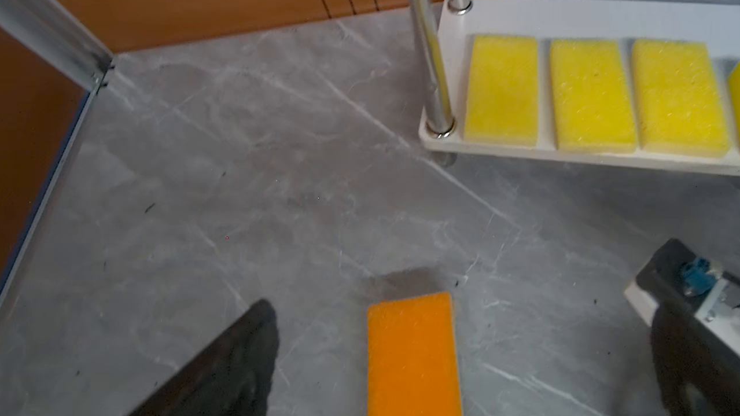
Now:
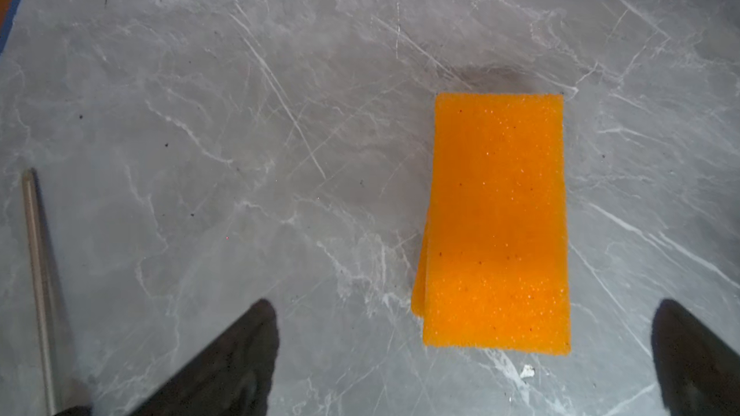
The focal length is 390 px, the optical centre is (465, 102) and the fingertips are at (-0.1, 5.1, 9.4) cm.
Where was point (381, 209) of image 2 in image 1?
[334, 403]
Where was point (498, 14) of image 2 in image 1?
[410, 229]
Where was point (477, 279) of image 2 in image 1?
out of view
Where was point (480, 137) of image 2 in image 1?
[398, 333]
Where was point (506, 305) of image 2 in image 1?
out of view
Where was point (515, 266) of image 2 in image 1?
out of view
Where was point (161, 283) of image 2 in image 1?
out of view
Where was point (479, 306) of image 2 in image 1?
out of view
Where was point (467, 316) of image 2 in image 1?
out of view
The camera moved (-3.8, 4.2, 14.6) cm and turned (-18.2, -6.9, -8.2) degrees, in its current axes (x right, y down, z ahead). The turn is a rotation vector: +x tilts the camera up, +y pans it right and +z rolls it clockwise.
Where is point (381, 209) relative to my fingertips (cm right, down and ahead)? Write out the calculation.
Match in image 1: (334, 403)
Lens distortion: small, but non-square pixels can throw off triangulation
Depth ≈ 24.1 cm
Right of the camera ≈ -5.2 cm
Down from the camera ≈ 6.2 cm
From the fingertips = (right, down, depth) - fingertips = (-5.2, 6.2, 24.1) - (-0.1, 5.1, 9.4) = (-5.1, 1.1, 14.7) cm
Would the fingertips close on that exact spot? no
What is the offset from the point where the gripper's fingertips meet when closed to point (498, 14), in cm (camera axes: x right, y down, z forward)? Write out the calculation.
Match in image 1: (410, 229)
Lens distortion: small, but non-square pixels can throw off triangulation
Depth ≈ 27.1 cm
Right of the camera ≈ 2.3 cm
Down from the camera ≈ -5.7 cm
From the fingertips = (right, down, depth) - fingertips = (2.3, -5.7, 27.1) - (-0.1, 5.1, 9.4) = (2.4, -10.8, 17.7) cm
Would the fingertips close on that exact spot? no
